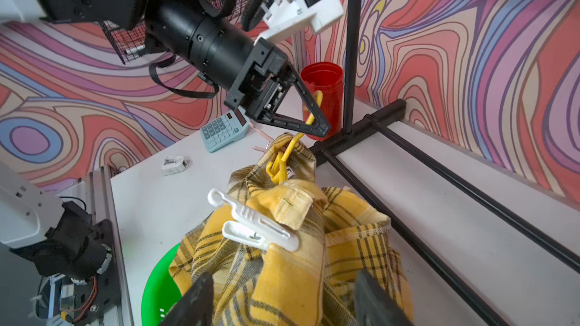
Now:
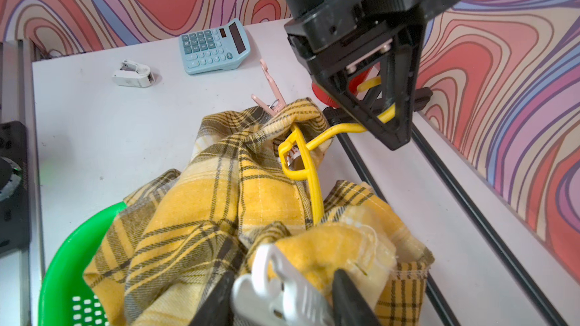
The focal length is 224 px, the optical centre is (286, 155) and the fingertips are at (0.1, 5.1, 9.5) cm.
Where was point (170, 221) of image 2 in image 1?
[213, 230]
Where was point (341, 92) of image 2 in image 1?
[273, 120]
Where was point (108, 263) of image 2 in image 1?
[181, 260]
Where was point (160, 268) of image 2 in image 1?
[210, 258]
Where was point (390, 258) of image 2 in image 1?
[307, 197]
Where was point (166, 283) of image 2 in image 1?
[213, 265]
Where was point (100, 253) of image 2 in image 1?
[177, 255]
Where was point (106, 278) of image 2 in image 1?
[181, 269]
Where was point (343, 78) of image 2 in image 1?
[268, 113]
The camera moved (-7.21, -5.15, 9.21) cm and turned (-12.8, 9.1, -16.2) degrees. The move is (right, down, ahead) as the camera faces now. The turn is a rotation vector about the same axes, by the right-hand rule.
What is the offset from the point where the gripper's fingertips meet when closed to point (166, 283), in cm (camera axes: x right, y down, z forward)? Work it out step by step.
In image 1: (213, 265)
Lens distortion: small
With the camera's turn undone = (213, 265) rotated by (12.8, -9.1, 16.2) degrees = (157, 185)
Shift in y = 185 - 283 = -98 px
Pixels from centre = 185 - 155 = 30 px
Depth = (focal length * move down - pixels from centre * move ahead) / shift = (224 * (-5.15) - 30 * 9.21) / (-98) = (-1153.6 - 276.3) / (-98) = -1429.9 / (-98) = 14.6 cm
Right of the camera ≈ -7.8 cm
Down from the camera ≈ 7.8 cm
Offset = (right, down, depth) - fingertips = (-7.8, 7.8, 14.6) - (0.1, 5.1, 9.5) = (-7.9, 2.7, 5.1) cm
Between the fingers? no
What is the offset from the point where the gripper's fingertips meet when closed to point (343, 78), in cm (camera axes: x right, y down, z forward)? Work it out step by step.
In image 1: (268, 113)
Lens distortion: small
With the camera's turn undone = (268, 113) rotated by (12.8, -9.1, 16.2) degrees = (250, 48)
Shift in x = 250 - 343 = -93 px
Pixels from centre = 250 - 286 = -36 px
Depth = (focal length * move right - pixels from centre * move ahead) / shift = (224 * (-7.21) - (-36) * 9.21) / (-93) = (-1615.04 - (-331.56)) / (-93) = -1283.48 / (-93) = 13.8 cm
Right of the camera ≈ 3.5 cm
Down from the camera ≈ -4.4 cm
Offset = (right, down, depth) - fingertips = (3.5, -4.4, 13.8) - (0.1, 5.1, 9.5) = (3.4, -9.5, 4.3) cm
Between the fingers? no
